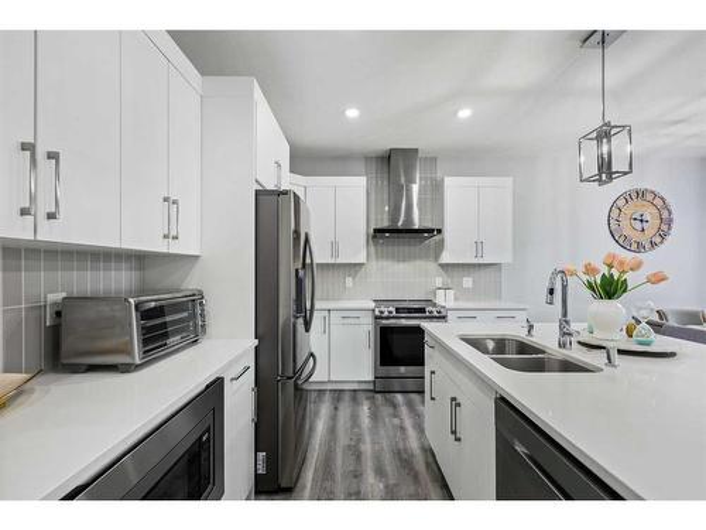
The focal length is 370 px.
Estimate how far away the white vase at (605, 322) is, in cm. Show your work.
Edges: (587, 319), (627, 319)
Real span ≈ 18.7 cm
Span in the image = 627 − 587 = 40 px
Distance from the camera = focal length × real span / span in the image = 370 × 18.7 / 40 = 173.0 cm
